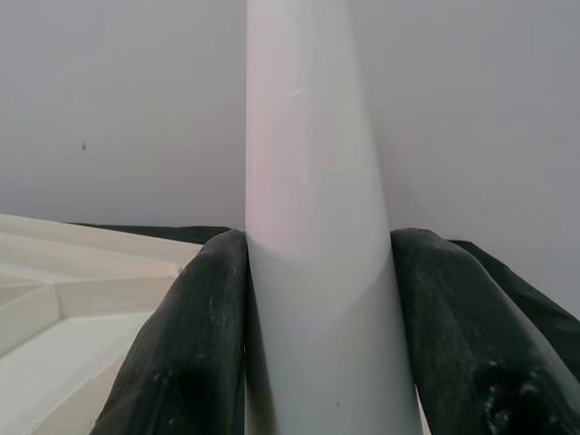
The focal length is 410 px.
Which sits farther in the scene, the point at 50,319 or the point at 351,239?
the point at 50,319

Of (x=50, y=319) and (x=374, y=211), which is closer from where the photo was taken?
(x=374, y=211)

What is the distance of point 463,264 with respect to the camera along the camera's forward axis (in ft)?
0.231

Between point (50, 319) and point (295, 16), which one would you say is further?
point (50, 319)

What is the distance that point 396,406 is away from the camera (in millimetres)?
75

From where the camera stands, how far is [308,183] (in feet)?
0.273

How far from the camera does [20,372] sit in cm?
24.9

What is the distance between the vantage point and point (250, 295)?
0.084 meters

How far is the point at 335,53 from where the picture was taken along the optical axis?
0.306 feet

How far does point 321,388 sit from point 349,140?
5.0 centimetres

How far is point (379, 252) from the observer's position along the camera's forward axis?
0.269 ft

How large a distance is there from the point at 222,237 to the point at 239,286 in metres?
0.014

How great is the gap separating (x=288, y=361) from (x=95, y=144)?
576 millimetres

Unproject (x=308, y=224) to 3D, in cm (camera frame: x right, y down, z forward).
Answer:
(0.4, 0.1, 8.1)

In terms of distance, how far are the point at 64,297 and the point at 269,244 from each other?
31.9cm

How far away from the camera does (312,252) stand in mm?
79

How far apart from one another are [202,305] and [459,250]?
0.047 meters

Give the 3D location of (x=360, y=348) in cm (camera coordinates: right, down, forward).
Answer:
(1.3, 2.4, 7.5)

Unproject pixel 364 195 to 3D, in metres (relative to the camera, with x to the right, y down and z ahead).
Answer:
(0.016, -0.005, 0.085)

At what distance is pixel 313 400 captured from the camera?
0.074 metres
